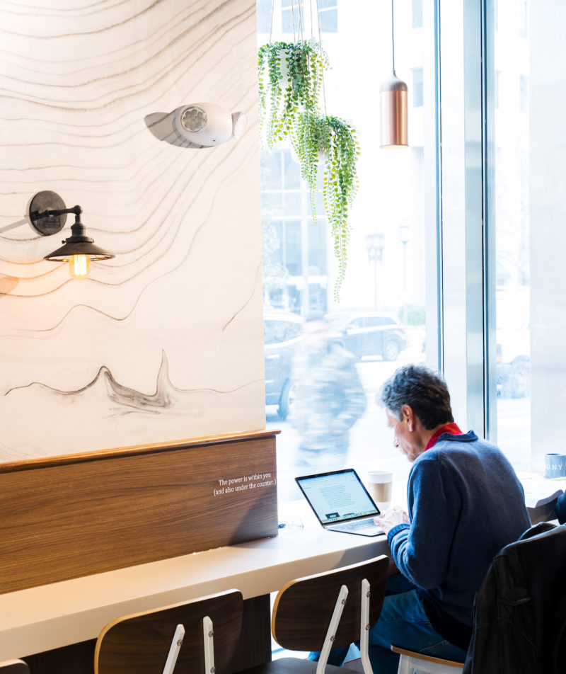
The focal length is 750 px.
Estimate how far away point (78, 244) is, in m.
2.170
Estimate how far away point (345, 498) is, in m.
2.855
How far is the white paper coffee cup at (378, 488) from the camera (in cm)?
306.1
